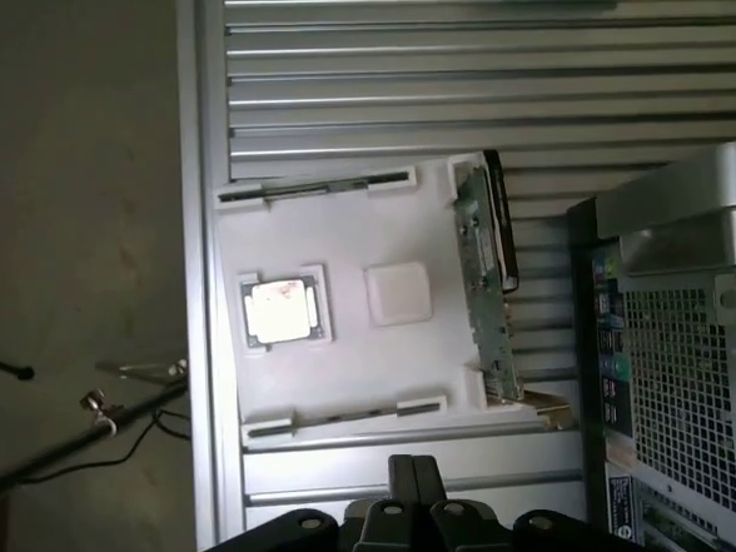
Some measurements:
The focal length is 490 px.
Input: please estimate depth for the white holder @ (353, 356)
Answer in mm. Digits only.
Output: 362
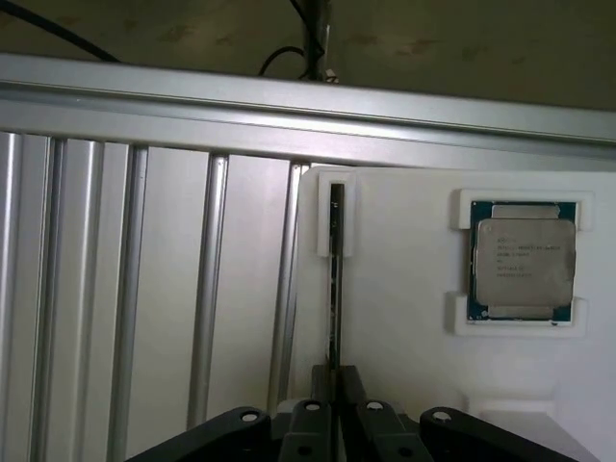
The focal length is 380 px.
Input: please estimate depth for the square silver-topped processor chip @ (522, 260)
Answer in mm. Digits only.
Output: 159
